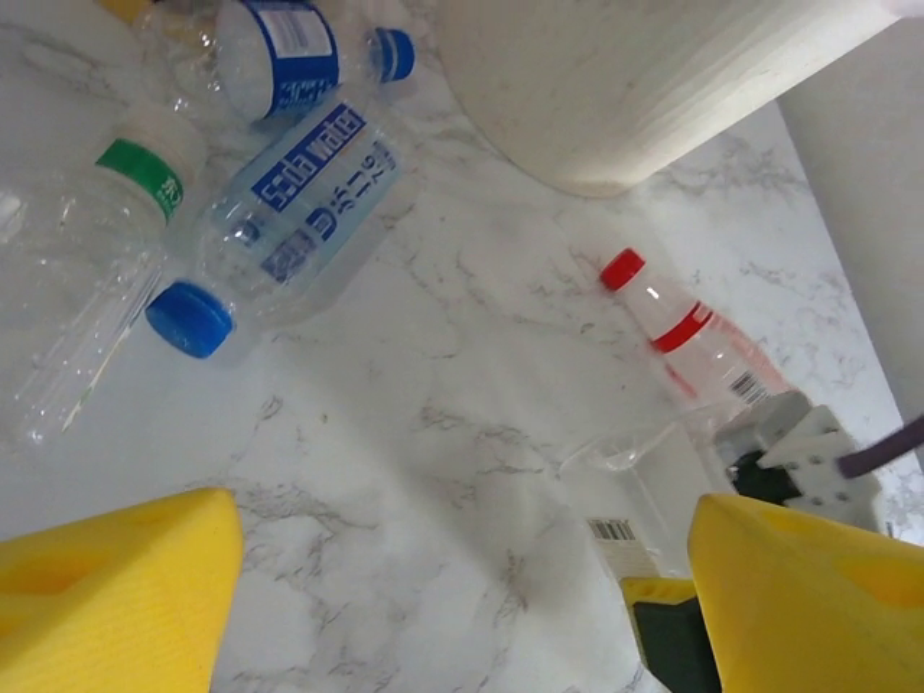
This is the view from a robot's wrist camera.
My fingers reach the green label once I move 145 mm left, 25 mm up and 173 mm forward.
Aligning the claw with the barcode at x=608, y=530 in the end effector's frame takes 77 mm right and 167 mm down.
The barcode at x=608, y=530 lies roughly 238 mm from the fingertips.
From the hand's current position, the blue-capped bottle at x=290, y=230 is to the left.
